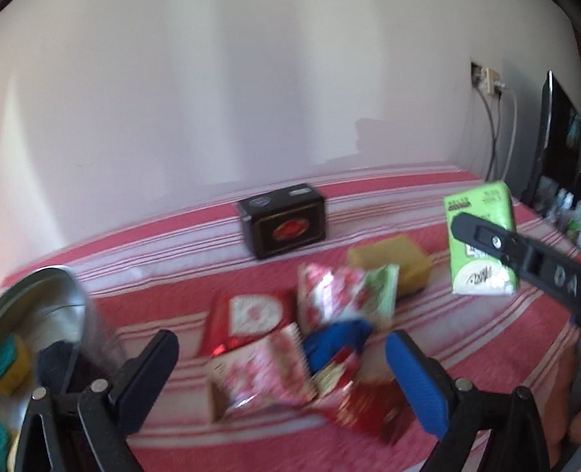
Guess how far the surface at (331, 374) is from the lens. Use millimeters. Leave out the unit.
136

quick check: the surface at (478, 352) or the surface at (403, 240) closer to cam?
surface at (478, 352)

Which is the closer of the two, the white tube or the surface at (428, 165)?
Not in the image

